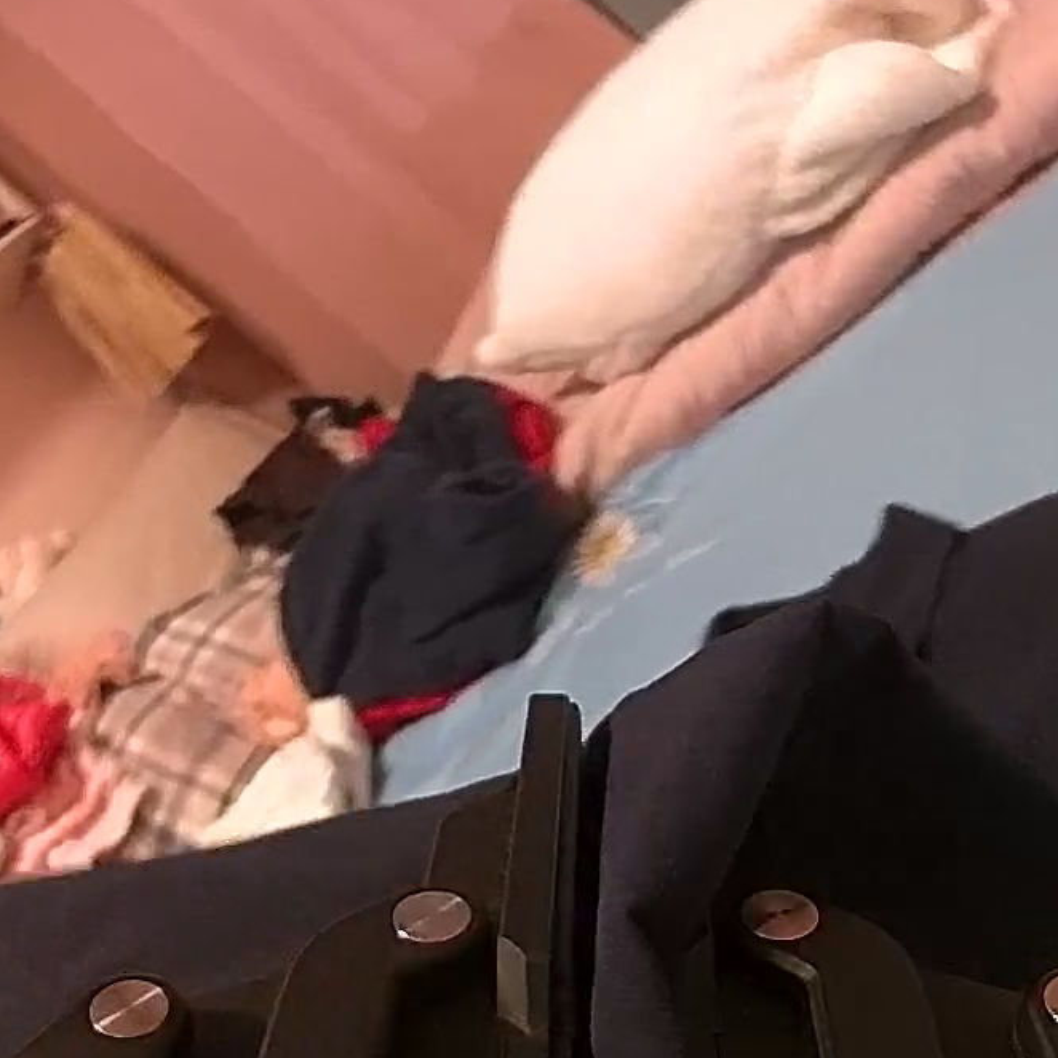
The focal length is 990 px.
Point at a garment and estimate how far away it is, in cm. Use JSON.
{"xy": [417, 584], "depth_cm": 83.3}
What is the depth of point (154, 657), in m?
1.258
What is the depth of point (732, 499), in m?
0.674
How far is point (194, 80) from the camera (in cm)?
142.1
